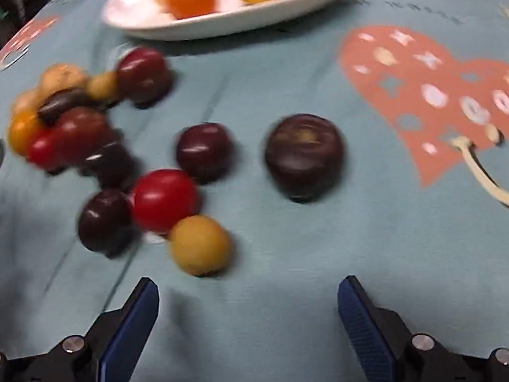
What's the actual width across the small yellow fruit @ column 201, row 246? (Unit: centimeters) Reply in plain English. I'd say 2.6 cm.
